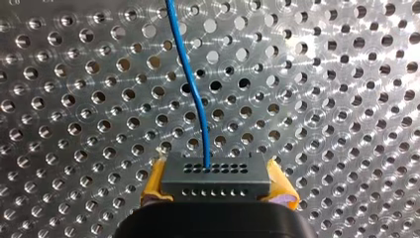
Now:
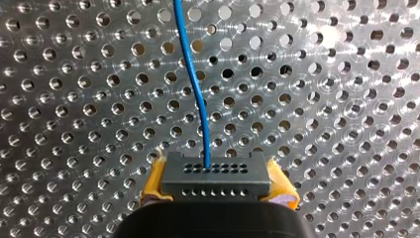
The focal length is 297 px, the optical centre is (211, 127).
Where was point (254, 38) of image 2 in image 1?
[240, 50]
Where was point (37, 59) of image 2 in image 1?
[17, 78]
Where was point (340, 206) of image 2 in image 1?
[333, 213]
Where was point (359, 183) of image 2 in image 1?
[350, 189]
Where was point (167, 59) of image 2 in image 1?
[154, 73]
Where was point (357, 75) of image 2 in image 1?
[342, 83]
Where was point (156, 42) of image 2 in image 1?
[141, 57]
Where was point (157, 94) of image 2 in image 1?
[144, 109]
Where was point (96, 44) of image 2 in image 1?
[80, 61]
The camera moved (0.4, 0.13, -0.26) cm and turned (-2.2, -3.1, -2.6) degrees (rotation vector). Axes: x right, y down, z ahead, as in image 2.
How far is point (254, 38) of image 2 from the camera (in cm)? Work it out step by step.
In image 1: (240, 50)
Lens distortion: small
Without the rotation = (240, 50) rotated by (2.2, 3.1, 2.6) degrees = (261, 39)
Shift in x = 261 - 254 = 7 px, too small to triangulate
Depth ≈ 20.2 cm
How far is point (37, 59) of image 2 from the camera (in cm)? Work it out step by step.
In image 1: (17, 78)
Lens distortion: small
Without the rotation = (17, 78) rotated by (2.2, 3.1, 2.6) degrees = (40, 60)
Shift in x = 40 - 37 = 3 px, too small to triangulate
Depth ≈ 20.4 cm
